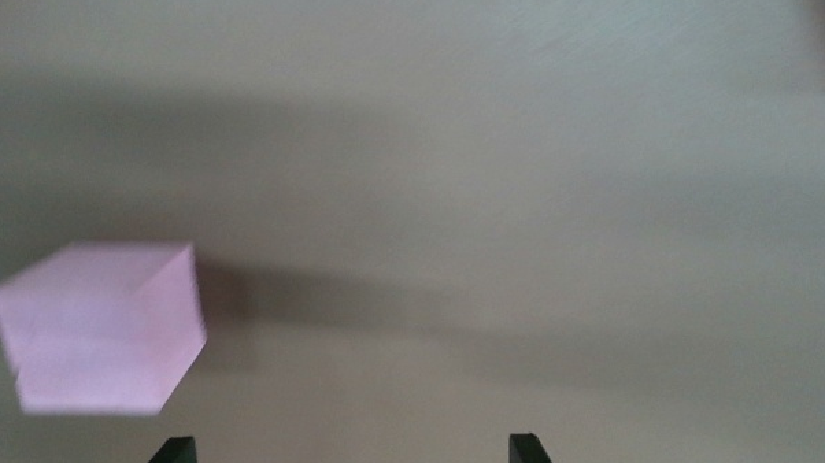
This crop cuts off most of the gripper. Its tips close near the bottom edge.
Operator: How far am I from the pink cubes at (x=99, y=326), measured at the fingertips, in centimetres?
Robot: 12.9 centimetres
